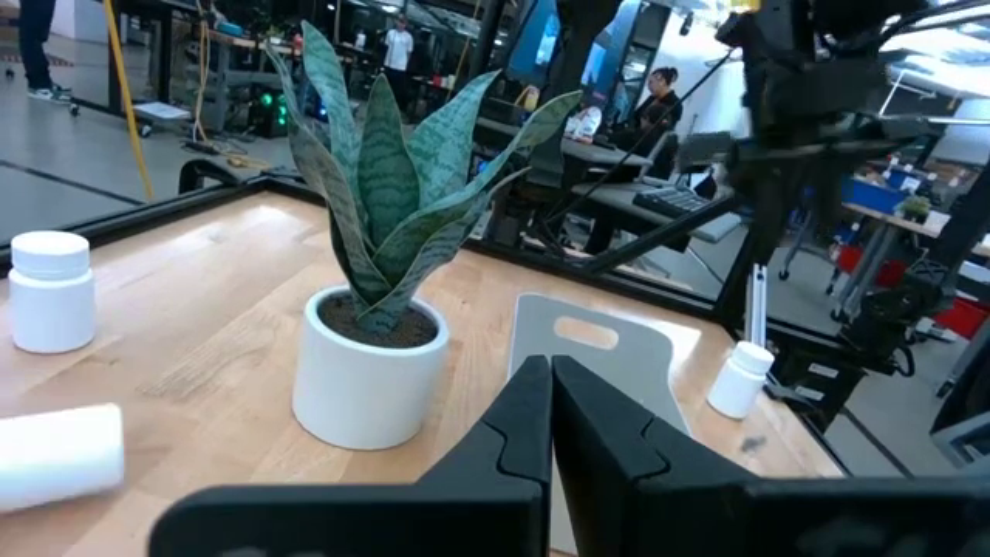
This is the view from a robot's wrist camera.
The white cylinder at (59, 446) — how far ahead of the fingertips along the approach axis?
4 in from the fingertips.
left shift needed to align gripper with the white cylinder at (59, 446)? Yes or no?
yes
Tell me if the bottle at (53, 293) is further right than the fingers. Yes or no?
no
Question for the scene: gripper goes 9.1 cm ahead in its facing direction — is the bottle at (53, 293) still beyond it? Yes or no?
yes
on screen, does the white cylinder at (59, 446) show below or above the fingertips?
The white cylinder at (59, 446) appears below the fingertips in the picture.
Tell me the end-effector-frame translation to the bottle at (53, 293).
The gripper should go 11 in left, 2 in down and 7 in forward.
